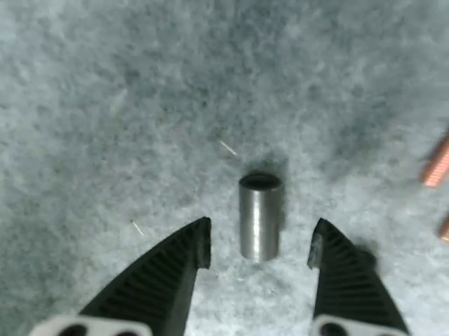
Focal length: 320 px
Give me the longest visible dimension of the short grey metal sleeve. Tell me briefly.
close to 1.5 inches
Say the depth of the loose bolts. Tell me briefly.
Close to 5.4 inches.
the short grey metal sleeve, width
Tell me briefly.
0.7 inches
